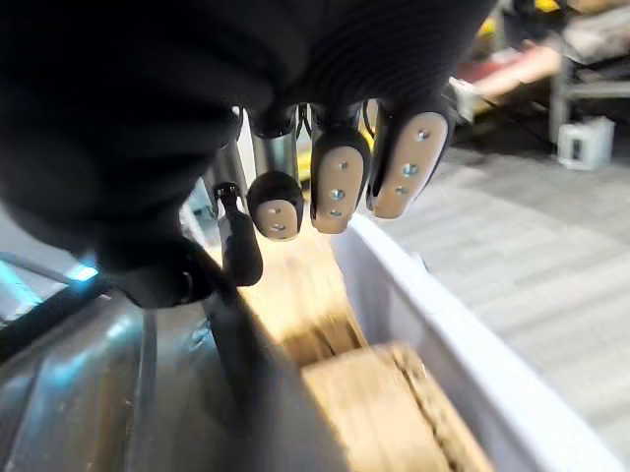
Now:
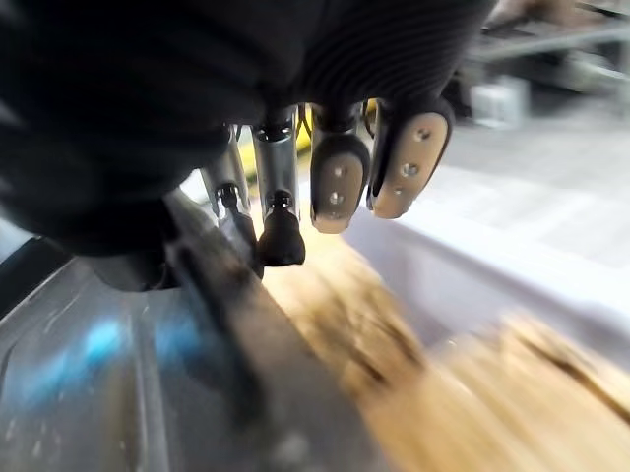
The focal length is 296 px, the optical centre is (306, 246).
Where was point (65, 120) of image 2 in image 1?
on the gripper
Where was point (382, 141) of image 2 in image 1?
on the gripper
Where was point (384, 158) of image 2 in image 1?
on the gripper
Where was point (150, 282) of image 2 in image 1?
on the gripper
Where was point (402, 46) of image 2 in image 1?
on the gripper
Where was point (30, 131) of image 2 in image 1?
on the gripper
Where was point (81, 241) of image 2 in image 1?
on the gripper
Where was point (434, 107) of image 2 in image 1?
on the gripper
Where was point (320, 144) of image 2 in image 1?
on the gripper
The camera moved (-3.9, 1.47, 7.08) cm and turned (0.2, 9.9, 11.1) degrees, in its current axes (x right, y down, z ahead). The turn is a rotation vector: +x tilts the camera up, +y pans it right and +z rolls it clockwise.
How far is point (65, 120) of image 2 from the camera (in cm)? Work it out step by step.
Match in image 1: it moves with the camera, so can't triangulate
Estimated depth: about 5.1 cm
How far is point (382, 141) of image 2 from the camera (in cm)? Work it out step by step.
Match in image 1: it moves with the camera, so can't triangulate
Estimated depth: about 8.5 cm
